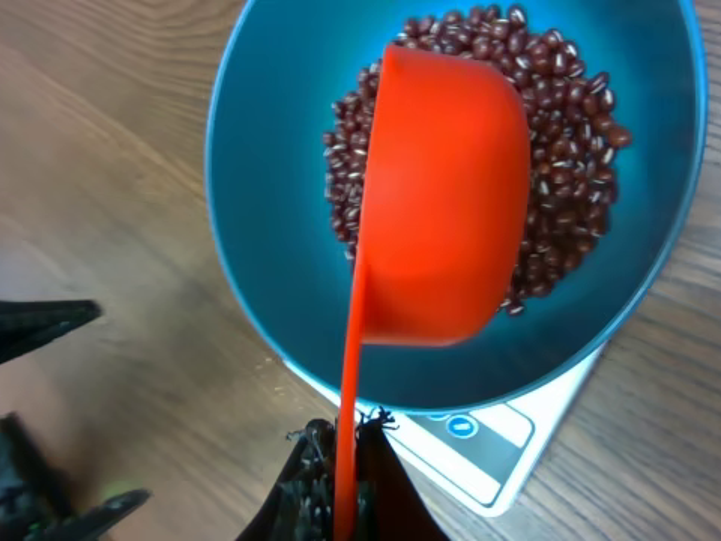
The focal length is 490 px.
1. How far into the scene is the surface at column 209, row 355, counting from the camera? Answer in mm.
356
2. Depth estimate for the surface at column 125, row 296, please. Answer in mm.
412
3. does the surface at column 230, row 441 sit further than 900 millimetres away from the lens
No
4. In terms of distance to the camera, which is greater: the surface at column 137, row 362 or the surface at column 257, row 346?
surface at column 137, row 362
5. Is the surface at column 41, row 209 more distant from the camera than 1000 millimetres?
No
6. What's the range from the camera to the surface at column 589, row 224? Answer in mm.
174
